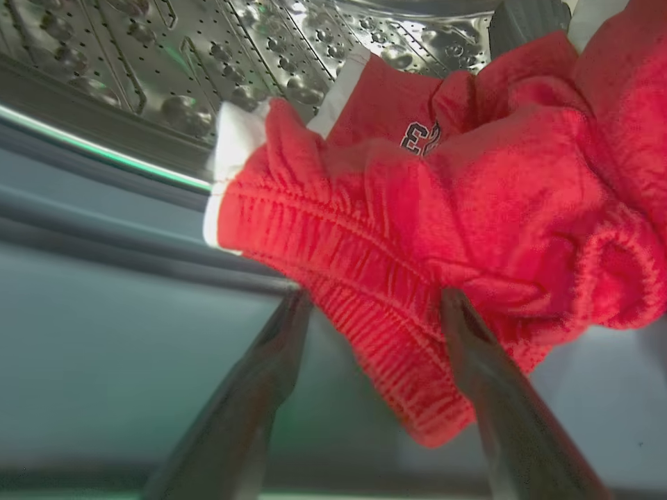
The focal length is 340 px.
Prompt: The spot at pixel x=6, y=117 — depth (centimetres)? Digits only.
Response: 10.7

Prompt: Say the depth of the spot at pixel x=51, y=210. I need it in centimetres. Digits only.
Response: 10.9

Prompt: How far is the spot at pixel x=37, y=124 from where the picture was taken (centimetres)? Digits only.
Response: 11.2

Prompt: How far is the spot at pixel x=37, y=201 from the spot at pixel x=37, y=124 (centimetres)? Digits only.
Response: 2.5

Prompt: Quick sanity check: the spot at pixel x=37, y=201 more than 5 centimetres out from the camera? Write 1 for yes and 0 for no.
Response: 1

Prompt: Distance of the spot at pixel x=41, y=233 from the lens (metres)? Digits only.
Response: 0.106

